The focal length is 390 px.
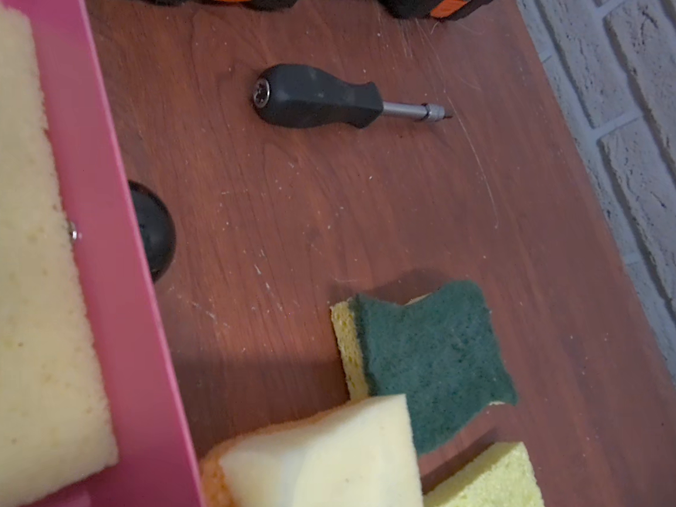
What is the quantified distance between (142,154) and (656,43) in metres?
0.577

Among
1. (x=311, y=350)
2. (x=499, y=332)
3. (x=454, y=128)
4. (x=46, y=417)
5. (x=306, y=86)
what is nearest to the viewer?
(x=46, y=417)

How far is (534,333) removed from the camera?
1.091 feet

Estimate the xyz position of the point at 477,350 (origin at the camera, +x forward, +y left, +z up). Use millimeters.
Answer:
(233, -74, -52)

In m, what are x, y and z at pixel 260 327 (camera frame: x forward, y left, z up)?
(0.169, 0.035, -0.031)

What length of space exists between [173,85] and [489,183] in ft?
0.879

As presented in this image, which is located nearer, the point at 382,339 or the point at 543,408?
the point at 382,339

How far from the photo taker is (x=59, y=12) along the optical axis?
0.325ft

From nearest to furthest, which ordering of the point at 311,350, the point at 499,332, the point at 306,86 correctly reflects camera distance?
the point at 311,350 < the point at 306,86 < the point at 499,332

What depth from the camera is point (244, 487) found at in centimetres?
7.4

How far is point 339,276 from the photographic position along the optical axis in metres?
0.212

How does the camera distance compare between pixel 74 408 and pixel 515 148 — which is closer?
pixel 74 408

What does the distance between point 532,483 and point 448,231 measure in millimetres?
152

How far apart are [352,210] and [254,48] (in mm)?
100

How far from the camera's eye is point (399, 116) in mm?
305

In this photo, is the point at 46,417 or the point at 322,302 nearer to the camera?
the point at 46,417

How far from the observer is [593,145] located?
22.44 inches

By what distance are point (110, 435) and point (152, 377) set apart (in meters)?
0.021

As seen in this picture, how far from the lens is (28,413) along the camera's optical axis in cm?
7.2

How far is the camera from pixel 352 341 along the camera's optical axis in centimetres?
18.7

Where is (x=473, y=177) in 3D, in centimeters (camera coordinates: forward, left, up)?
(35.1, -10.2, 5.4)

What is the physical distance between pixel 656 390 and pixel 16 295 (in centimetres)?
55.3

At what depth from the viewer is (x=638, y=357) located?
1.489 feet
